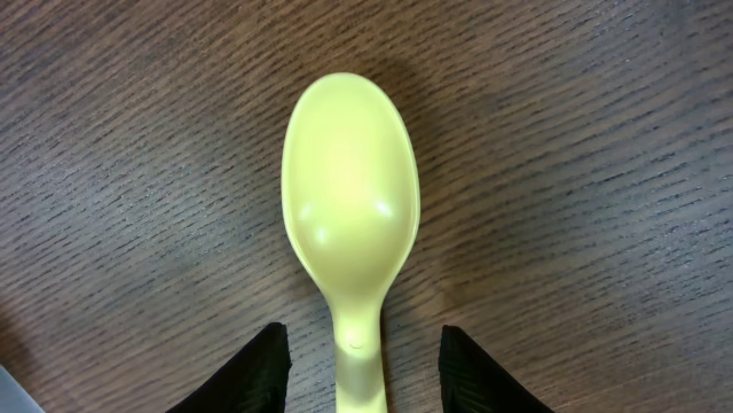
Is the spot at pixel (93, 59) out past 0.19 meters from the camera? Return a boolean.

False

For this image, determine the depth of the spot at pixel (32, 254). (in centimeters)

It's roughly 10.9 centimeters from the lens.

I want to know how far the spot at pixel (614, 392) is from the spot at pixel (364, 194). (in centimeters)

About 10.0 centimeters, straight-line.

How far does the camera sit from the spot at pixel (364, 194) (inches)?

It's roughly 3.3 inches from the lens.

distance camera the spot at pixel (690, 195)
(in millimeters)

It's 95 millimeters away.

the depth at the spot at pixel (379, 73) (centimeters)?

The camera is 9.1 centimeters from the spot at pixel (379, 73).

